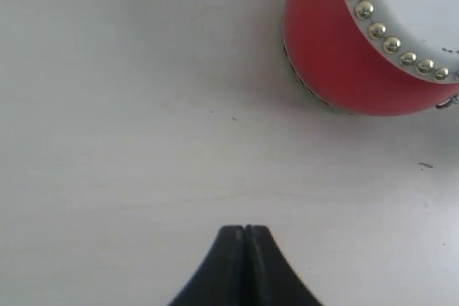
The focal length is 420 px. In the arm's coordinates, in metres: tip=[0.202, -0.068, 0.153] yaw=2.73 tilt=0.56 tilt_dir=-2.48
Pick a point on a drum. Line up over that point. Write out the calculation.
Drum: pixel (389, 34)
Where the gripper would land: (173, 221)
Gap right in the picture ≈ 0.101 m
Gap up in the picture ≈ 0.104 m
Picture right, in the arm's axes = (cos(yaw), sin(yaw)) = (cos(2.73), sin(2.73)) = (-0.916, 0.400)
Picture up, in the arm's axes = (-sin(yaw), cos(yaw)) = (-0.400, -0.916)
Move = gap right × picture right + gap up × picture up = 0.101 × (-0.916, 0.400) + 0.104 × (-0.400, -0.916) = (-0.134, -0.055) m
Target = tip + move = (0.202, -0.068) + (-0.134, -0.055) = (0.068, -0.123) m
Distance to move = √((-0.134)² + (-0.055)²) = 0.145 m
Lined up to begin with (within 0.02 m)? 0.145 ≥ 0.02, so no
